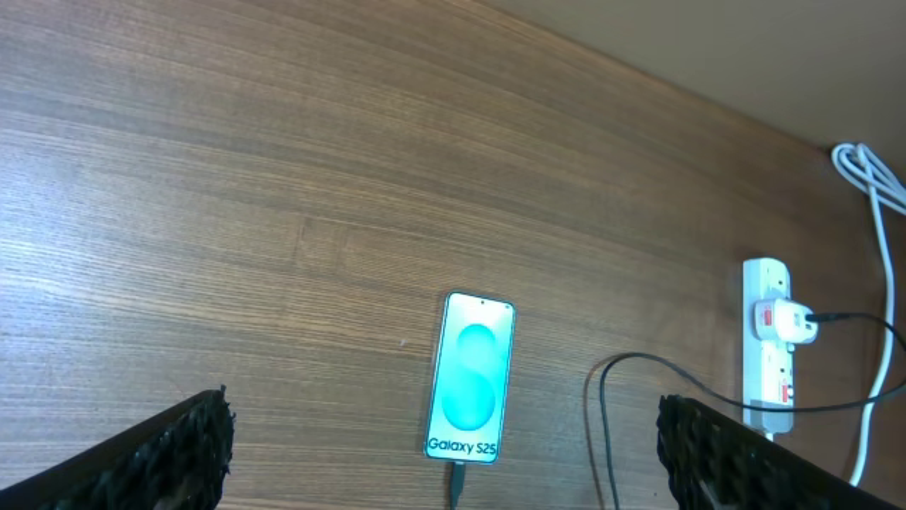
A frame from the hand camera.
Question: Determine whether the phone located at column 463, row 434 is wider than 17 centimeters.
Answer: No.

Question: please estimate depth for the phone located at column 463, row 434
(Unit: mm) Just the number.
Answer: 404

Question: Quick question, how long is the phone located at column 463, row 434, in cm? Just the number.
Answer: 14.5

